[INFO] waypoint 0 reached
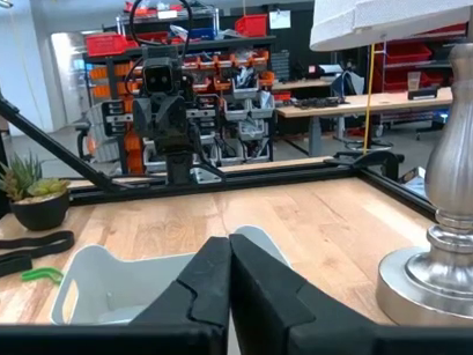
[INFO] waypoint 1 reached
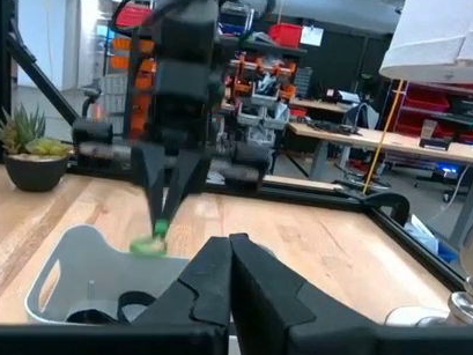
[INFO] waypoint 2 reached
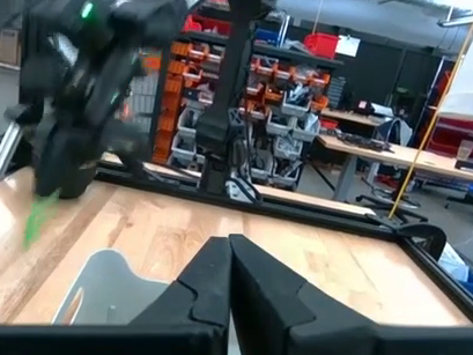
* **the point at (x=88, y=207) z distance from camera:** 0.6 meters
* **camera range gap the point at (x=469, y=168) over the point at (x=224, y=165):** 1.8 meters
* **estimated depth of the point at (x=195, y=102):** 2.3 meters
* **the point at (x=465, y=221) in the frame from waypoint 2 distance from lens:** 3.7 meters
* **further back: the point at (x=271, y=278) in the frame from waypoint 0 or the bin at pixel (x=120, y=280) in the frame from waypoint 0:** the bin at pixel (x=120, y=280) in the frame from waypoint 0
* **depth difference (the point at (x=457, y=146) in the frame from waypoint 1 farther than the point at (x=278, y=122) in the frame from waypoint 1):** 0.6 meters
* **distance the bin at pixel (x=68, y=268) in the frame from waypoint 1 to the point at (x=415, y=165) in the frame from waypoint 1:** 4.1 meters
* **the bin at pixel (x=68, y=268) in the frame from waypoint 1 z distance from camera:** 0.3 meters
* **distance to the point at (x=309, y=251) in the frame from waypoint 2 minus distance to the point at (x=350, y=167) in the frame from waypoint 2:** -2.0 meters
